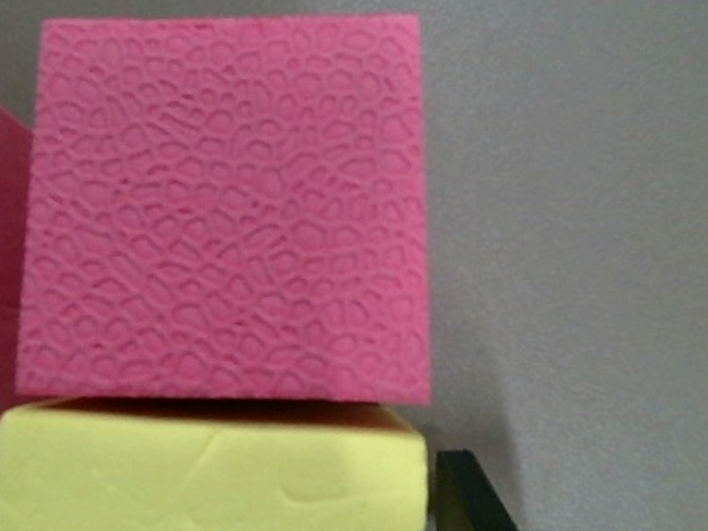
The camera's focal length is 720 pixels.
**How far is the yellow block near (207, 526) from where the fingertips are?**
About 6.9 cm.

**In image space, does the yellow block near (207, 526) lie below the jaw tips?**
Yep.

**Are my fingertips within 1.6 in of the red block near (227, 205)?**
Nope.

